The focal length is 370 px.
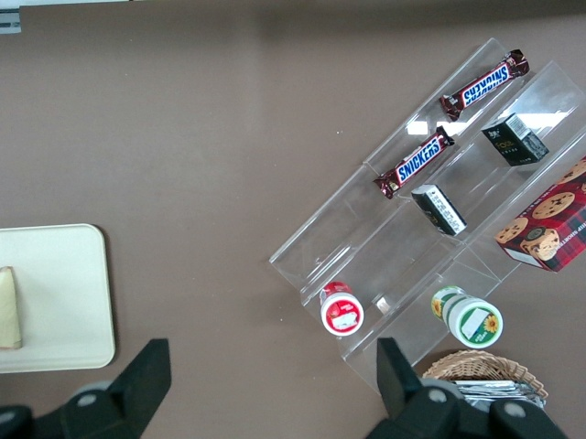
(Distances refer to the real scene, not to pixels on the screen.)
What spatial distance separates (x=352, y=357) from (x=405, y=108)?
1.314 feet

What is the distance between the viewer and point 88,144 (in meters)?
0.594

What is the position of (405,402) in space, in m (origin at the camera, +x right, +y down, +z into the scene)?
(0.031, 0.054, 0.105)

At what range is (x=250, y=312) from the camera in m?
0.618

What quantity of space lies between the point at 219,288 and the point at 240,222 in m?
0.118

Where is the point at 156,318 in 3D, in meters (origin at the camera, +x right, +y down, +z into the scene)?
(-0.241, 0.173, 0.617)

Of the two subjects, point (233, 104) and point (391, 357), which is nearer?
point (391, 357)

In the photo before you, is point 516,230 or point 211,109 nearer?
point 516,230

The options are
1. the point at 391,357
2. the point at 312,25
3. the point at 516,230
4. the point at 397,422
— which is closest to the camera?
the point at 397,422

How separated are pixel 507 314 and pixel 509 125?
331mm

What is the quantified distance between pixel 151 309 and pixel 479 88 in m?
0.622

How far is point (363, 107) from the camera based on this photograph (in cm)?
60.0

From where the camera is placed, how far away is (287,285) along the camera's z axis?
2.023ft

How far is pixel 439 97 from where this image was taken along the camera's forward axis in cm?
58.7

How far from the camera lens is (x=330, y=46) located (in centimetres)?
59.0

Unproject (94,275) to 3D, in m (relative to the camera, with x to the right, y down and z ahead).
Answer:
(-0.339, 0.098, 0.607)

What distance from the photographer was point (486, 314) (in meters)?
0.384

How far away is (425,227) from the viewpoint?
1.990 ft

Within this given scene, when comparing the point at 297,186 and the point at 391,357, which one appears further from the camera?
the point at 297,186

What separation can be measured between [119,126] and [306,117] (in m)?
0.304

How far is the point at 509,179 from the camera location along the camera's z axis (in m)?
0.581

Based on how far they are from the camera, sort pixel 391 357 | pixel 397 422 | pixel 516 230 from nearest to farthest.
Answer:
pixel 397 422 < pixel 391 357 < pixel 516 230
